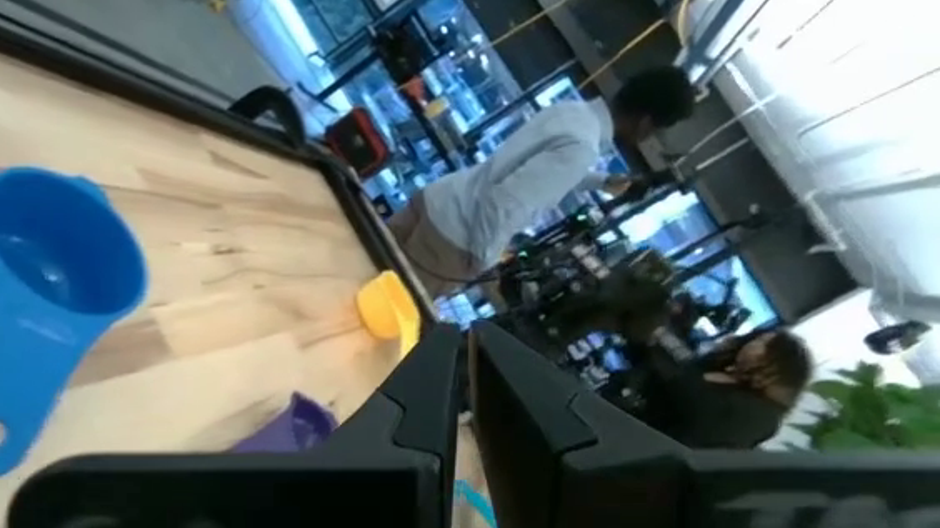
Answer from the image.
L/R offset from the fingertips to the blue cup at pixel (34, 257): left: 8.0 inches
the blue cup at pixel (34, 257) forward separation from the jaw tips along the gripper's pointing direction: 6.2 inches
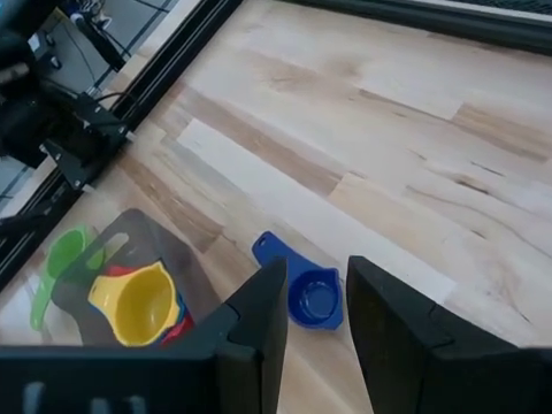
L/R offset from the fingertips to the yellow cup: left: 6.4 inches
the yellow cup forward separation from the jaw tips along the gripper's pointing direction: 8.9 inches
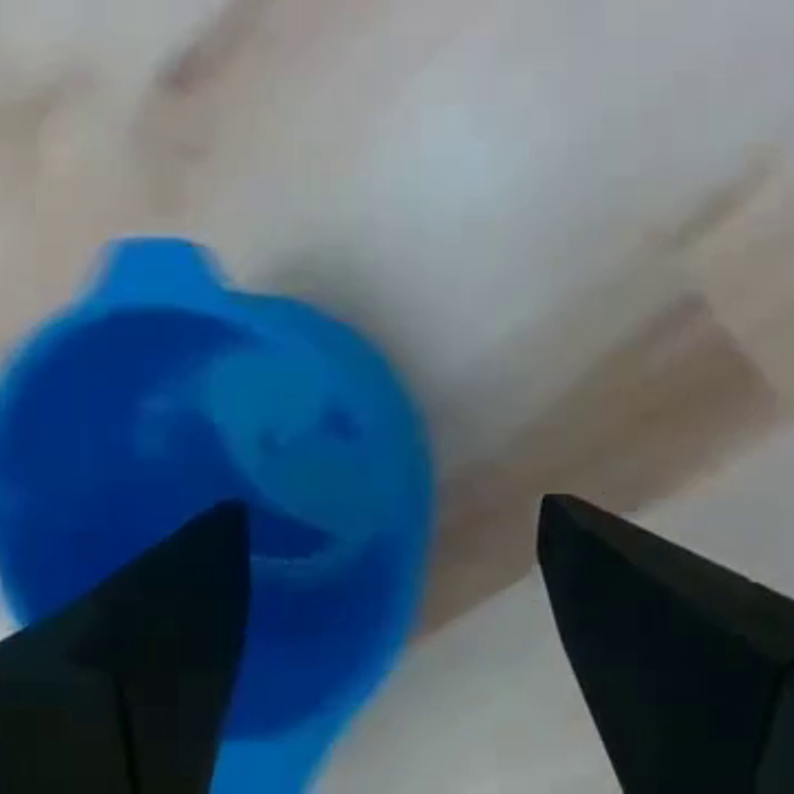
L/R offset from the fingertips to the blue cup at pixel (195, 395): left: 1.5 inches
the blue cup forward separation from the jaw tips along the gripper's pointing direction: 2.0 inches
